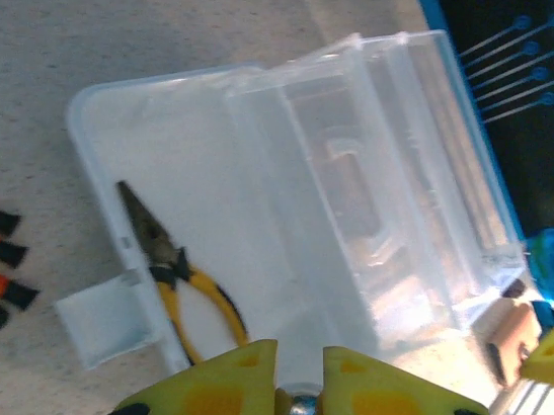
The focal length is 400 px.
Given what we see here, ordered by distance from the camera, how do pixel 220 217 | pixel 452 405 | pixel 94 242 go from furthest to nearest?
pixel 220 217, pixel 94 242, pixel 452 405

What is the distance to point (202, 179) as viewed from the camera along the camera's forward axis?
0.338m

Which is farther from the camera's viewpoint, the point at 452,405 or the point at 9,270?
the point at 9,270

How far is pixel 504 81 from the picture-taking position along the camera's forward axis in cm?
57.0

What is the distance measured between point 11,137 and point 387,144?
260mm

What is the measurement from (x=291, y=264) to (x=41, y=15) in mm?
279

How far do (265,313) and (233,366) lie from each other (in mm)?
277

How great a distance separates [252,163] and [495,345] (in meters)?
0.404

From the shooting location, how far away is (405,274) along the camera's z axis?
45.2cm

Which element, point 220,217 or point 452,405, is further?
point 220,217

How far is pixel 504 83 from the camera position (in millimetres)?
571

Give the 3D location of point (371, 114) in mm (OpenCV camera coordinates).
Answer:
(69, -68, 288)

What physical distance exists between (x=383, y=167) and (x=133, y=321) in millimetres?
206

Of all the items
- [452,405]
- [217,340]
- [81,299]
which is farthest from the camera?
[217,340]

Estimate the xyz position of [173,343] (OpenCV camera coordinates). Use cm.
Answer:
(-6.2, 8.2, 23.6)

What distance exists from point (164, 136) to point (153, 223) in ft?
0.243

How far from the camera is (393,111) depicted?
0.319m

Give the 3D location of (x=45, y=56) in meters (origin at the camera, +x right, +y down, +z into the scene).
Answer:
(-0.168, -0.110, 0.295)

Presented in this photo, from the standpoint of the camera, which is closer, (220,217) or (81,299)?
(81,299)

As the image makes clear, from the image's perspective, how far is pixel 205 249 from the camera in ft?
1.077

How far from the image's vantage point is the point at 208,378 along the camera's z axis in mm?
72

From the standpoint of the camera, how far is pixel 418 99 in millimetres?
314

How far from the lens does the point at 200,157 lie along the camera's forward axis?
341 mm
